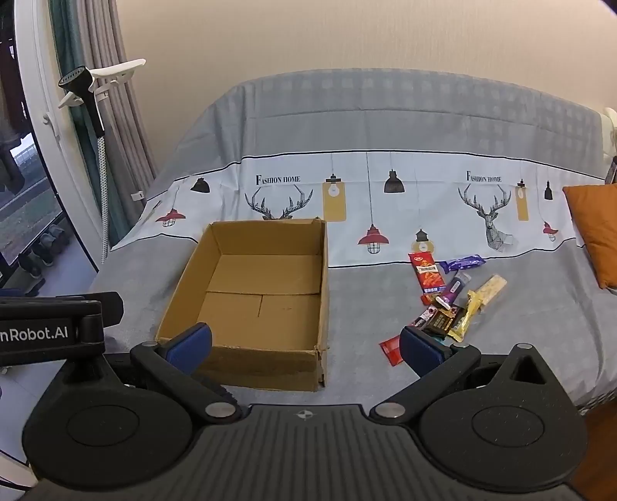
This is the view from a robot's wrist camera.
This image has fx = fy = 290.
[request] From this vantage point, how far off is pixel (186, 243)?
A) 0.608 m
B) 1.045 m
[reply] A
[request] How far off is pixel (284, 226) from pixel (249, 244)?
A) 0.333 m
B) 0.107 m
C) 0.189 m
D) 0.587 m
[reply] B
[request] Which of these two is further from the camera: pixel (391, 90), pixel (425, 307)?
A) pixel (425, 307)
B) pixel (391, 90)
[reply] B
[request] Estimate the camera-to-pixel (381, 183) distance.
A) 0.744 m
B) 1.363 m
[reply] A
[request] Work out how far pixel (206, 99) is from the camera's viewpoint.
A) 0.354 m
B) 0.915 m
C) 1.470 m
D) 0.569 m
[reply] B
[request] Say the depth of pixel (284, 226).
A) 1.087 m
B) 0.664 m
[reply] B
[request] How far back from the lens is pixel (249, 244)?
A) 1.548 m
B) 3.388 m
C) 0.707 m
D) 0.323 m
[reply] C
